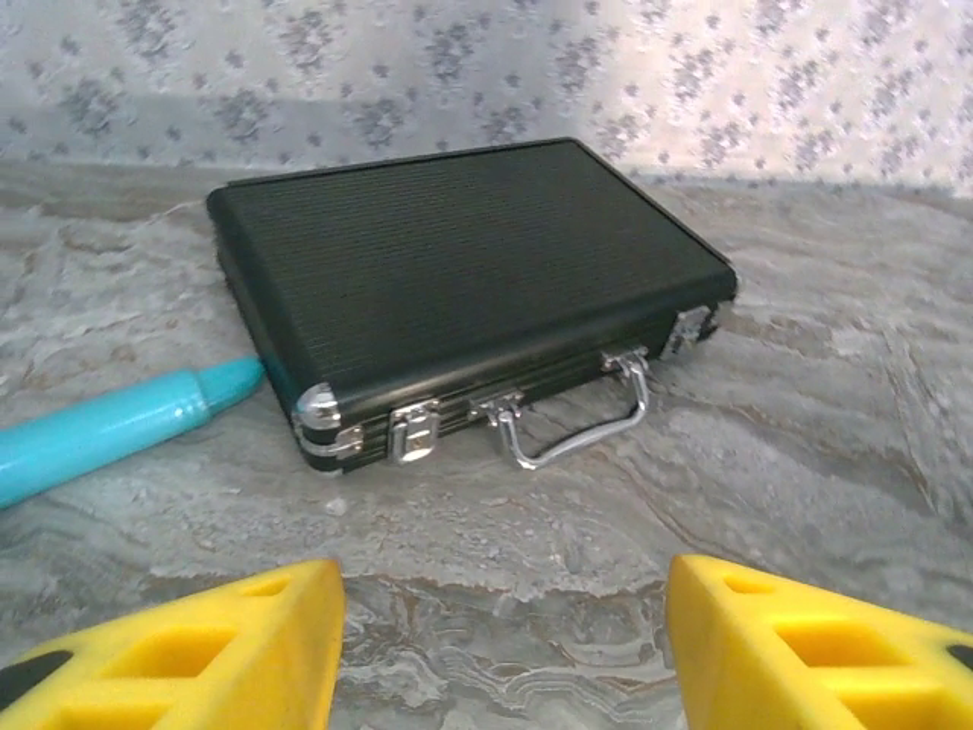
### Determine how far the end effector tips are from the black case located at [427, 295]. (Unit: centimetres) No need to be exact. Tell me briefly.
About 25 cm.

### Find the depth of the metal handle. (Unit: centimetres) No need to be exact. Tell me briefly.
Somewhere near 32 cm.

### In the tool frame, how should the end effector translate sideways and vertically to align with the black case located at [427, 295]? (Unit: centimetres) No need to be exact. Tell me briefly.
Move 4 cm left and 4 cm down.

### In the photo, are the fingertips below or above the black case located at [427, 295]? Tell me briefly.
The fingertips appear below the black case located at [427, 295] in the photo.

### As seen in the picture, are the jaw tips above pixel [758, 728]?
Yes.

